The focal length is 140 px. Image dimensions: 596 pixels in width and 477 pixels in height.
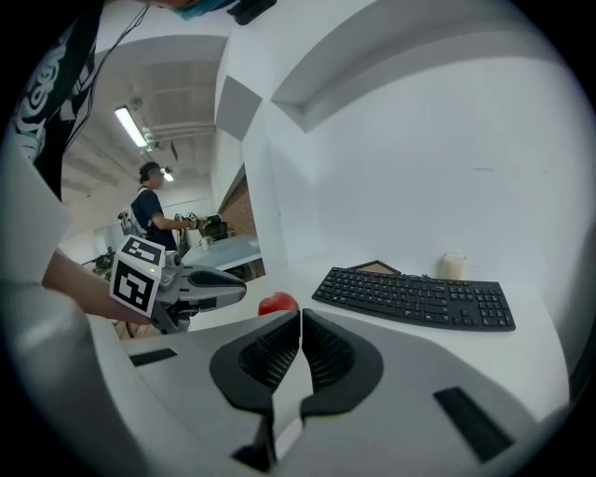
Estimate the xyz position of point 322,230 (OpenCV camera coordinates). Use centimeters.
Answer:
(10.4, -4.1, 66.4)

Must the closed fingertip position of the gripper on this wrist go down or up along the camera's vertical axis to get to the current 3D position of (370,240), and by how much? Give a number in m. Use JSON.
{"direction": "up", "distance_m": 0.047}

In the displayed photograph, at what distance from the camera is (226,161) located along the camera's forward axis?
1.60 m

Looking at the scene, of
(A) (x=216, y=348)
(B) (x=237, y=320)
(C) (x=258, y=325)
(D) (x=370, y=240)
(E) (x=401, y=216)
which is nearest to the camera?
(A) (x=216, y=348)

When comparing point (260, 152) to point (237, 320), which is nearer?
point (237, 320)

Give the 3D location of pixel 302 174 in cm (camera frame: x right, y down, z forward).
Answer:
(0.6, -28.4, 58.9)

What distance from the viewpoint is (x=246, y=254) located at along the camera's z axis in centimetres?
102.9

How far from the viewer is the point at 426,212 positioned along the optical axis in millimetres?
303

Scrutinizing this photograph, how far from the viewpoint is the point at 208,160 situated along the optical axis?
11.410 feet

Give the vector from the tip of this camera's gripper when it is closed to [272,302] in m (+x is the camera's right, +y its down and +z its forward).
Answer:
(-0.046, 0.064, 0.141)

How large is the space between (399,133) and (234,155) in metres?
1.47

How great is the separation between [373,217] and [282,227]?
34.4 centimetres

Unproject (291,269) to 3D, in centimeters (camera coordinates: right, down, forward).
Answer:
(-3.8, 11.8, 53.9)

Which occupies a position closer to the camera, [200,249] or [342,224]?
[342,224]

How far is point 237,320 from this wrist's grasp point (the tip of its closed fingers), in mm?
282

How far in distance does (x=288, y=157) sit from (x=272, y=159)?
0.07 metres

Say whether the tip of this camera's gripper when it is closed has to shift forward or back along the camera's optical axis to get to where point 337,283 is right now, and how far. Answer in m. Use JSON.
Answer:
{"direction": "forward", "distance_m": 0.242}

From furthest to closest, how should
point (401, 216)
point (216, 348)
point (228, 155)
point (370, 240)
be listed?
1. point (228, 155)
2. point (370, 240)
3. point (401, 216)
4. point (216, 348)

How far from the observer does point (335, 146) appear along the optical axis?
0.48 meters

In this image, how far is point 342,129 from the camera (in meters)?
0.43

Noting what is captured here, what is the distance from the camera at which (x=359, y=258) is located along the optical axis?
1.721ft

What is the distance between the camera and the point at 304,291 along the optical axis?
38.9cm

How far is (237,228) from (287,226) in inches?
92.32

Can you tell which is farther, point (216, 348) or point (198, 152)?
point (198, 152)

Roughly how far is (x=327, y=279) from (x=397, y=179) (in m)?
0.35

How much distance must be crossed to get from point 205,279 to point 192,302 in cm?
6.9

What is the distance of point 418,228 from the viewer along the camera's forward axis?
33.0 centimetres
